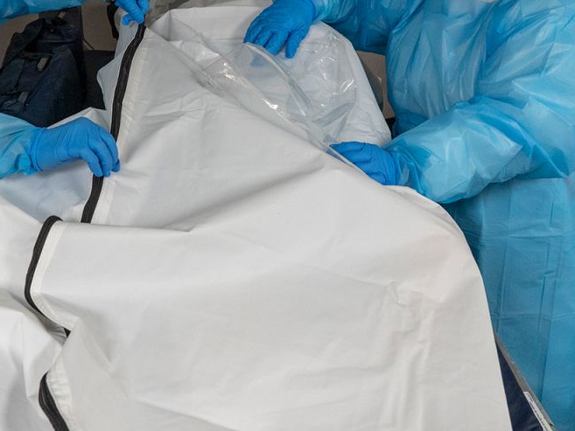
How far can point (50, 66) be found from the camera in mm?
1549

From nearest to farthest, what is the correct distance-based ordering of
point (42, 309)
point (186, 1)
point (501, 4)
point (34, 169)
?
1. point (42, 309)
2. point (34, 169)
3. point (501, 4)
4. point (186, 1)

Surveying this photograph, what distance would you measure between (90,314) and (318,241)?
28 centimetres

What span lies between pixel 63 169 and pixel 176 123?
21 centimetres

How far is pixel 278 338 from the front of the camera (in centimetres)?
86

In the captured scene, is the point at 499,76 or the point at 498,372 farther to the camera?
the point at 499,76

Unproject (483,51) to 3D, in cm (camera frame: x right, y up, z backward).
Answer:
(34, 29, -135)

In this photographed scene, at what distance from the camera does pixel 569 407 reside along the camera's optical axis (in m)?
1.69

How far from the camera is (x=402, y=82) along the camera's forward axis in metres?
1.52

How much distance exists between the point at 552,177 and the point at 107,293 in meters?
0.81

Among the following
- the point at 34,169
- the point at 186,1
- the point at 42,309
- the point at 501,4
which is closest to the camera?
the point at 42,309

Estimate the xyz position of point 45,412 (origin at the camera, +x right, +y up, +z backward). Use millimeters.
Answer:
(-244, -199, -748)

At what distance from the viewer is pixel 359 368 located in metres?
0.87

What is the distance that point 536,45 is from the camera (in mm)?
1248

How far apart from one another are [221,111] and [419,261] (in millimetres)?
349

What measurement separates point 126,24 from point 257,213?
2.41 feet

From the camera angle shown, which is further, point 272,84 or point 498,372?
point 272,84

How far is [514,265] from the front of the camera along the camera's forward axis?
1.50 metres

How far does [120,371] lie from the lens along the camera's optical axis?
0.82 meters

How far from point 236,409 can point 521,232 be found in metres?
0.82

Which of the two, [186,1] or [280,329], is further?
[186,1]

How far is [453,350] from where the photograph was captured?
92 cm

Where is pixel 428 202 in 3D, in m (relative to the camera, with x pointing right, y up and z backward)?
(0.19, 0.02, -1.07)
